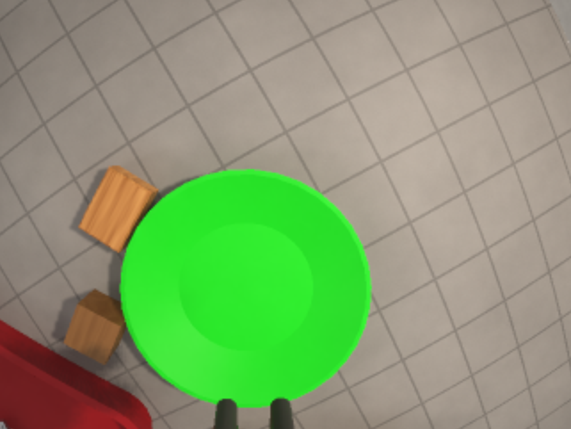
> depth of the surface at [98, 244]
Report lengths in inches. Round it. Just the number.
11
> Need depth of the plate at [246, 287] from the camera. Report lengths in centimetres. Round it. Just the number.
28
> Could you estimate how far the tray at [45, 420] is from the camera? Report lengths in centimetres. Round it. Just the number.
29
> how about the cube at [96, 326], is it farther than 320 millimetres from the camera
No
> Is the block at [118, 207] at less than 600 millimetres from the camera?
Yes
